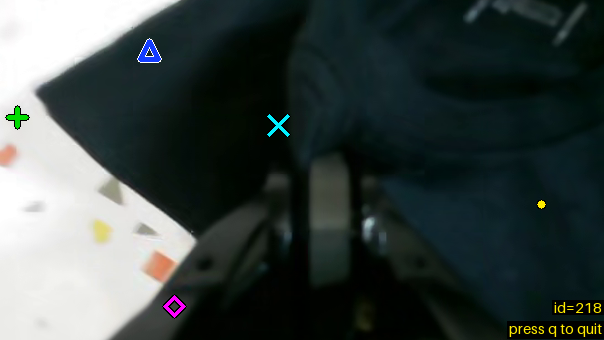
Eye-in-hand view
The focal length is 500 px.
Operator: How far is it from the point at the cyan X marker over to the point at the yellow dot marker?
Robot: 9.5 cm
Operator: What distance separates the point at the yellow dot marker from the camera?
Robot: 16.8 cm
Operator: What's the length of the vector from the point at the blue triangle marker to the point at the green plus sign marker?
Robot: 5.0 cm
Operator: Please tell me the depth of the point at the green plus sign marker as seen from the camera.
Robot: 16.3 cm
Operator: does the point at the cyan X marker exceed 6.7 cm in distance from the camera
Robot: Yes
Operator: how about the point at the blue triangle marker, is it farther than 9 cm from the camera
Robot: Yes
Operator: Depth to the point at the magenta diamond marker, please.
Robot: 7.5 cm
